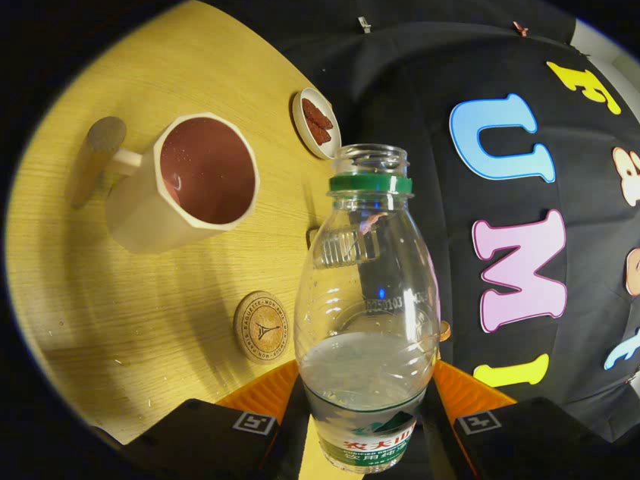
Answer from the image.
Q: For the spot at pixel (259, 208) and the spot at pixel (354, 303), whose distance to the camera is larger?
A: the spot at pixel (259, 208)
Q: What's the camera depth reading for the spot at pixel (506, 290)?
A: 51.9 centimetres
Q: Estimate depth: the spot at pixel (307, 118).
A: 55.9 centimetres
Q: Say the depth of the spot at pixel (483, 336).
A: 54.6 centimetres
